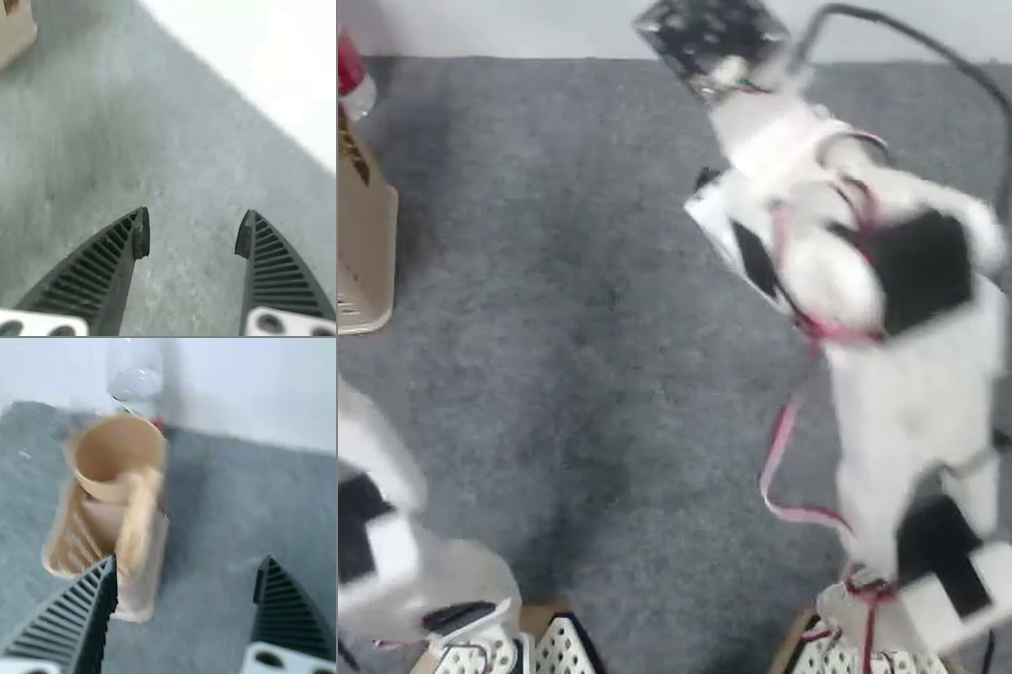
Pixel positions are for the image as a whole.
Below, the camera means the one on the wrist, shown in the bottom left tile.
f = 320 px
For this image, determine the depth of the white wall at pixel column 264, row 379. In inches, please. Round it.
15
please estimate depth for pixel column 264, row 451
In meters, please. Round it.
0.42
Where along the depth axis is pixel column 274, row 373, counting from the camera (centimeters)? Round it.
36
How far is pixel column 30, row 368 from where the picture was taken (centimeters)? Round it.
44
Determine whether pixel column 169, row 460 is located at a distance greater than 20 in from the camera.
no
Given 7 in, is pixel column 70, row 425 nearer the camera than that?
no
